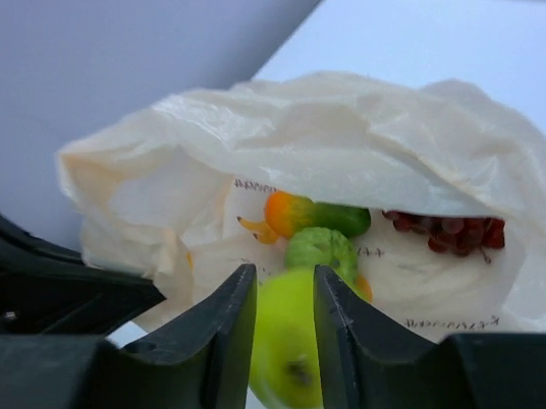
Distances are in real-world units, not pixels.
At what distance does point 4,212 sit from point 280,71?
455 mm

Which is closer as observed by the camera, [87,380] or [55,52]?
[87,380]

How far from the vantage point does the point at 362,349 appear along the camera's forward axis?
69 millimetres

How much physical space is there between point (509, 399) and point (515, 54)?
1.922 ft

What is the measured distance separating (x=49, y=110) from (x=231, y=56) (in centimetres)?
30.8

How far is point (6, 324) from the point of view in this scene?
196mm

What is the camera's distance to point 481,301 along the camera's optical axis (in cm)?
35.1

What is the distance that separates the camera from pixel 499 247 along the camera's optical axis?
0.37 meters

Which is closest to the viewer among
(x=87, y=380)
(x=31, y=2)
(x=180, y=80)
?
(x=87, y=380)

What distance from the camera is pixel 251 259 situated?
0.44 meters

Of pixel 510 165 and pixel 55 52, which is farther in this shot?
pixel 55 52

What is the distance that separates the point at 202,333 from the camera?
0.272 ft

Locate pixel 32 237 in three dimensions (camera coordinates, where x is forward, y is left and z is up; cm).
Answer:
(22.5, 13.4, -1.9)

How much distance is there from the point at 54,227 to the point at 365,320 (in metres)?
0.63

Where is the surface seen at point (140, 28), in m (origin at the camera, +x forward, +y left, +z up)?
(0.575, 0.187, 0.248)

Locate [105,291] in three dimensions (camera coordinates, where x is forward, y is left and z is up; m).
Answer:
(0.223, 0.093, -0.048)

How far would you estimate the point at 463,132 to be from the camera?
213 millimetres

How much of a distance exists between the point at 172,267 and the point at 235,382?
0.15 metres

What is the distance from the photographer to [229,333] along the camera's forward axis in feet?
0.28

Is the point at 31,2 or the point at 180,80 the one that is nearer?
the point at 31,2

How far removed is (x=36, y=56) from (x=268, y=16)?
389mm

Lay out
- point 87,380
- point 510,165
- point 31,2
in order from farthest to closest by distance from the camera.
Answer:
point 31,2 > point 510,165 > point 87,380

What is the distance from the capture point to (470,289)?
1.175 ft
